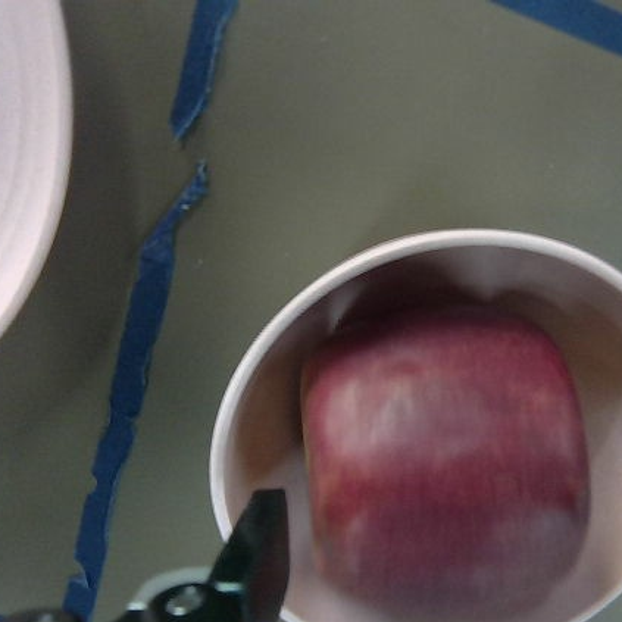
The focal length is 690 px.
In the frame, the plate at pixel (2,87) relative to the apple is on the left.
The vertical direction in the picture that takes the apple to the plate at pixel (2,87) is up.
